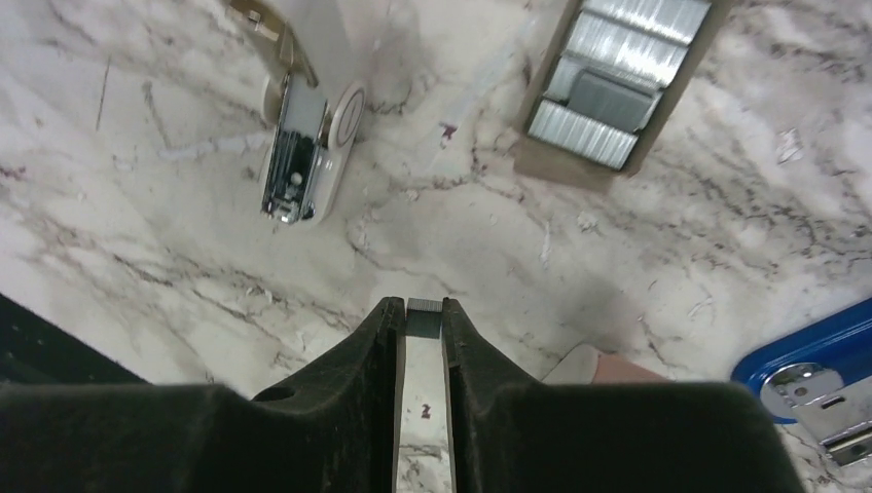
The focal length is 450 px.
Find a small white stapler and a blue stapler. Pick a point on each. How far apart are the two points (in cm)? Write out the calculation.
Small white stapler: at (295, 31), depth: about 9.6 cm
Blue stapler: at (806, 374), depth: about 16.9 cm
Gap across the image: about 19.7 cm
Depth gap = 16.9 - 9.6 = 7.3 cm
Total distance = sqrt(gap across the image^2 + depth gap^2) = sqrt(19.7^2 + 7.3^2) = 21.0 cm
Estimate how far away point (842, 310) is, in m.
0.168
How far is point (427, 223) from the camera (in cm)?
17.9
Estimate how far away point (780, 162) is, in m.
0.150
